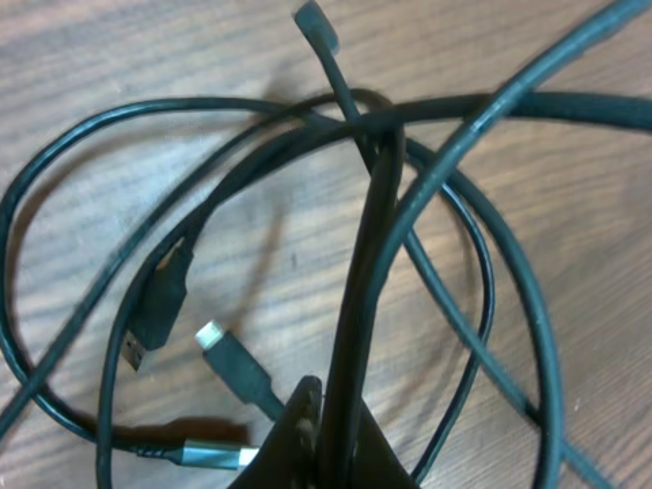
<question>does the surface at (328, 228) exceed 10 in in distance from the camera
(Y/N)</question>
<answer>N</answer>
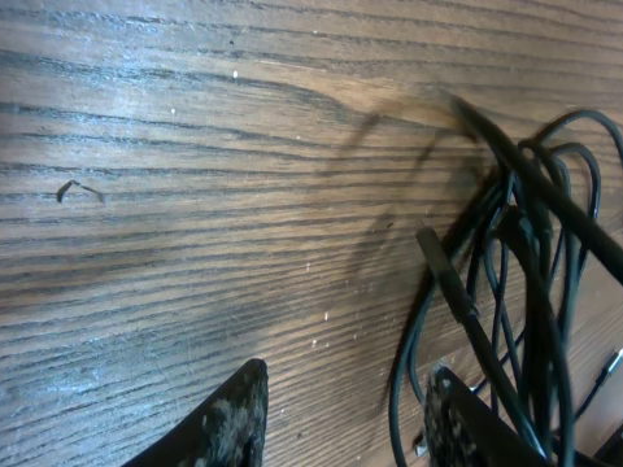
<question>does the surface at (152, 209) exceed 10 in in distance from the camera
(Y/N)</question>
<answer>N</answer>
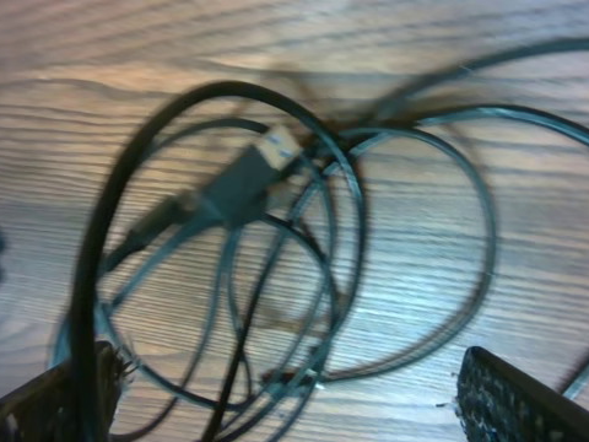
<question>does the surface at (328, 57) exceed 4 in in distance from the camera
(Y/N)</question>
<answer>Y</answer>
